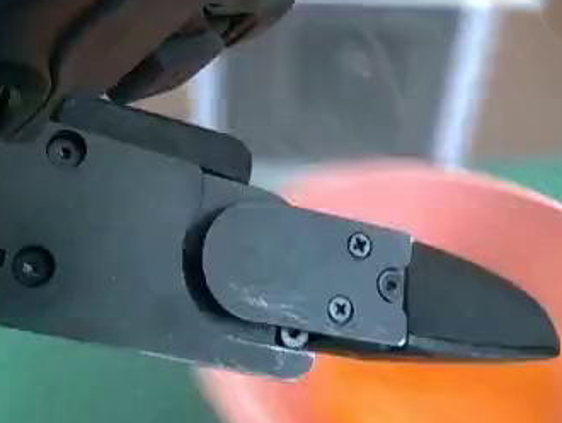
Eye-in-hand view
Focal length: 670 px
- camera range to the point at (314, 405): 29.6 cm
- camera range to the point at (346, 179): 33.8 cm
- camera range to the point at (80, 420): 31.9 cm
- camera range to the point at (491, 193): 34.1 cm
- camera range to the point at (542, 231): 33.3 cm
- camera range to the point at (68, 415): 32.1 cm
